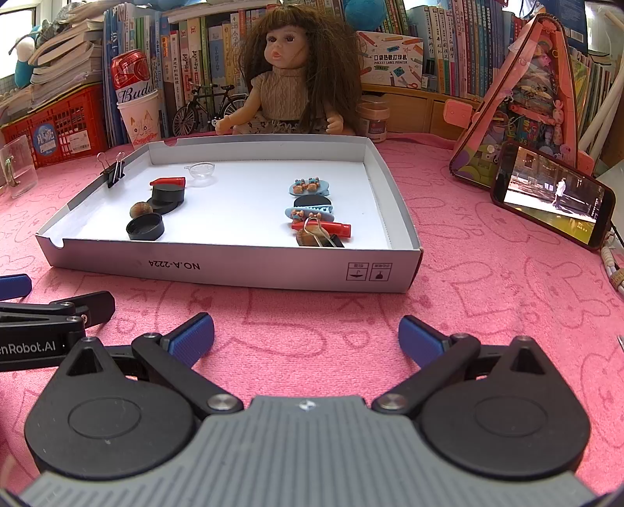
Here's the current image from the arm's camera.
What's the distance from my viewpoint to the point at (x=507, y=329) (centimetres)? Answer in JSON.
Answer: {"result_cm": 15.4}
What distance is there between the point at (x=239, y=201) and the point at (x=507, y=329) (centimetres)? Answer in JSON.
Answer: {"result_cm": 24.9}
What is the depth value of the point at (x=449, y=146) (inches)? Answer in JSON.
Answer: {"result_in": 17.2}
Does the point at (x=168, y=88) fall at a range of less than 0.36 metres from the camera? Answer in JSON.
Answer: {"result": false}
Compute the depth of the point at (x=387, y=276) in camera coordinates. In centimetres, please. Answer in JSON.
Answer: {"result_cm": 17.3}
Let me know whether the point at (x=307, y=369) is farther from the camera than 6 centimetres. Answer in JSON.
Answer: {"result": true}
